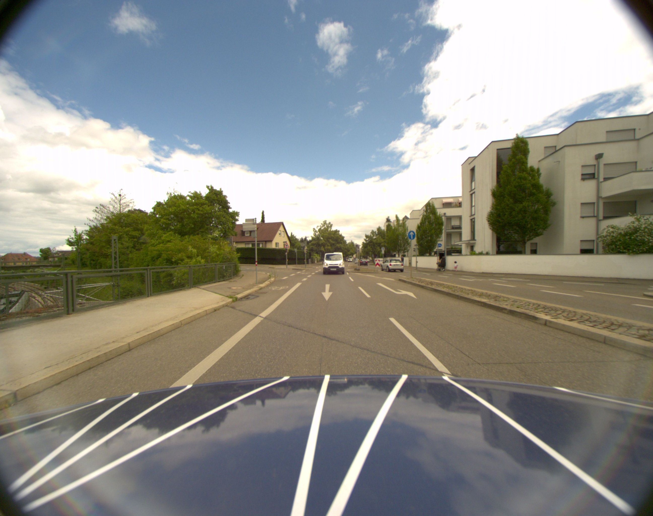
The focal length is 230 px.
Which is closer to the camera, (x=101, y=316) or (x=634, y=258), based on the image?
(x=101, y=316)

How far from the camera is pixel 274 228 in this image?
5131cm

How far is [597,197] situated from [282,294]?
79.9ft

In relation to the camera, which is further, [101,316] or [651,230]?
[651,230]

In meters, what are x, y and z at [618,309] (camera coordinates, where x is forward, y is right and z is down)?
(6.91, 8.77, 1.47)

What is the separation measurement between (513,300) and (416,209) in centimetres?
4899

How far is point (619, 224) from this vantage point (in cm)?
1602

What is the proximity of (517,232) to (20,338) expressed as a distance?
1042 inches

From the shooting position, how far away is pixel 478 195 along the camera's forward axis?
969 inches

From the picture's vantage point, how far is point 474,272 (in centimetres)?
2111

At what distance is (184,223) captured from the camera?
21420 mm

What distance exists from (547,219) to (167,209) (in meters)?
34.4

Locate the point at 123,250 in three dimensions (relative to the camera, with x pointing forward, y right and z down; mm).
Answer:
(29650, -26463, -1372)

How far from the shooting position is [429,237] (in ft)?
113

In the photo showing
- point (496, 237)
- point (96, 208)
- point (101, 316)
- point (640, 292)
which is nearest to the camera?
point (101, 316)

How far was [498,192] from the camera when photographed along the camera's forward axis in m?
19.5

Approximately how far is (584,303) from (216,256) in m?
19.1

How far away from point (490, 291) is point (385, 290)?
471 cm

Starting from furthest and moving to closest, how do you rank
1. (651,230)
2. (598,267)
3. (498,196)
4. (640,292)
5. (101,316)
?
1. (498,196)
2. (598,267)
3. (651,230)
4. (640,292)
5. (101,316)

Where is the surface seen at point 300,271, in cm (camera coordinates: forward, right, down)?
(2680, -315, 126)

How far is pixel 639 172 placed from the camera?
15102 mm

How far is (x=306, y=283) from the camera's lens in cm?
1489

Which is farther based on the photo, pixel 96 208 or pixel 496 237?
pixel 96 208
